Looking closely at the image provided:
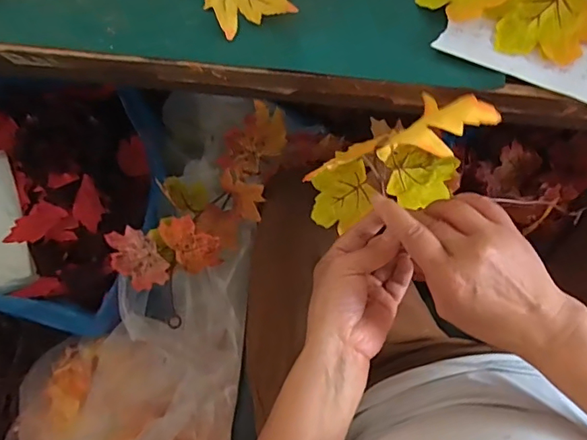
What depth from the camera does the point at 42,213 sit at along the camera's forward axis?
2.858 feet

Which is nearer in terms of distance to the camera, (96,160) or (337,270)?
(337,270)

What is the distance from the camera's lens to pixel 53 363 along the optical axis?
85.6 cm

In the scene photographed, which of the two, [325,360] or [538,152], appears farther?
[538,152]

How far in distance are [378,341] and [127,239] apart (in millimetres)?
420

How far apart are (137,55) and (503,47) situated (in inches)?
12.16

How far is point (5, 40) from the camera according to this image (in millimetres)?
453

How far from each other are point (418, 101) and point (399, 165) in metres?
0.088

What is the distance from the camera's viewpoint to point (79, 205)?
2.822 feet

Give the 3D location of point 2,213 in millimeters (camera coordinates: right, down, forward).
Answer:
(-499, -14, 906)

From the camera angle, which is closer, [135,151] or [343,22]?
[343,22]

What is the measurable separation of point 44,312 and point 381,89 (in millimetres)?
638

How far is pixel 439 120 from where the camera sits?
0.356 meters

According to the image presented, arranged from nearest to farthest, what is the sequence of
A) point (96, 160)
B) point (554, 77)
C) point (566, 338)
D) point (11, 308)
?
1. point (566, 338)
2. point (554, 77)
3. point (11, 308)
4. point (96, 160)

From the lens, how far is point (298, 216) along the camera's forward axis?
0.606 m

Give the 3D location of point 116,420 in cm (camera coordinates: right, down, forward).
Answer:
(-24.6, 28.2, 74.3)

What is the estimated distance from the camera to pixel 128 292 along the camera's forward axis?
717 mm

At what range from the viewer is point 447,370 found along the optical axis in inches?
16.43

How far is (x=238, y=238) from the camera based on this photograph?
2.220 feet

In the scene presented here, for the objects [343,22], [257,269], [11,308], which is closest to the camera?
[343,22]

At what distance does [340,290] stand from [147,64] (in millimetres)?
257

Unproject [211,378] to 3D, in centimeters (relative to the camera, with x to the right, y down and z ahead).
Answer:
(-10.2, 20.2, 65.4)

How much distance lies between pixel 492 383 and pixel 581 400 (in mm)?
87
